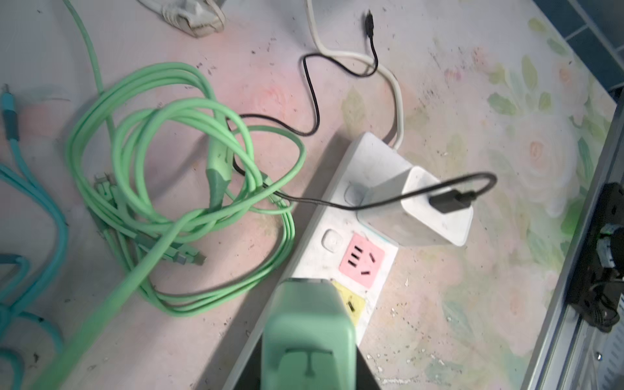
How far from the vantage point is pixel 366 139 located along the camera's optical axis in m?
0.200

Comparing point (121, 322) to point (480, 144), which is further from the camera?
point (480, 144)

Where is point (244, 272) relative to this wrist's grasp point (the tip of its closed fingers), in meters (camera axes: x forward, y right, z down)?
(0.095, -0.050, -0.003)

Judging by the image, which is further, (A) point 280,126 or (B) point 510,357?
(B) point 510,357

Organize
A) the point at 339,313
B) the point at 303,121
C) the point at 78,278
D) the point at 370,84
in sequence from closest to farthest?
the point at 339,313 → the point at 78,278 → the point at 303,121 → the point at 370,84

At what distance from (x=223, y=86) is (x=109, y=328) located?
20.6 cm

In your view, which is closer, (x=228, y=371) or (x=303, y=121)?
(x=228, y=371)

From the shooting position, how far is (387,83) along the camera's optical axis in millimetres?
253

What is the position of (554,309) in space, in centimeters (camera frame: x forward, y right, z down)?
(27.6, 31.8, 11.3)

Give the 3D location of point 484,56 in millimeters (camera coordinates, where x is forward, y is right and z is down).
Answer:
(299, 247, -201)

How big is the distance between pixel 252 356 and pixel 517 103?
43.5 centimetres

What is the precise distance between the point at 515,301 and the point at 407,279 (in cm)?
15.3

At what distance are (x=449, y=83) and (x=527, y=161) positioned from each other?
0.486 ft

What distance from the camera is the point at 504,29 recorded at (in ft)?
1.040

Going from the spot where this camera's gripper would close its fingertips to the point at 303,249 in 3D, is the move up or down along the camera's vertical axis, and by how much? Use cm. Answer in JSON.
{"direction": "up", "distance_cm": 2.4}

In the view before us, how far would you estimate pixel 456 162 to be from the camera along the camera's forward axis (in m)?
0.265

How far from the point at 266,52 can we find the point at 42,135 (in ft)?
0.634

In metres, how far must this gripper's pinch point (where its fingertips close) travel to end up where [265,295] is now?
0.104

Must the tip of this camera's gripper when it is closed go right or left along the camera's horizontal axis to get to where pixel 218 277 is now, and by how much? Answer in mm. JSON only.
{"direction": "left", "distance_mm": 70}

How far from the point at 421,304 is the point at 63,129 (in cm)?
34.8

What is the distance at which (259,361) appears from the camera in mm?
65

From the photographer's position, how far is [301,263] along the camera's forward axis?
0.563 feet

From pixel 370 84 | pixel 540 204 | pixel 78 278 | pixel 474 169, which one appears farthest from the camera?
pixel 540 204

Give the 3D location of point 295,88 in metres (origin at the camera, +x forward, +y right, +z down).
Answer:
(0.223, -0.008, -0.119)

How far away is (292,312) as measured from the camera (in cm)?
6.0

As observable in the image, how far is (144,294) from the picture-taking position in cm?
16.7

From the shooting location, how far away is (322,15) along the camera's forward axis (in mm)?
242
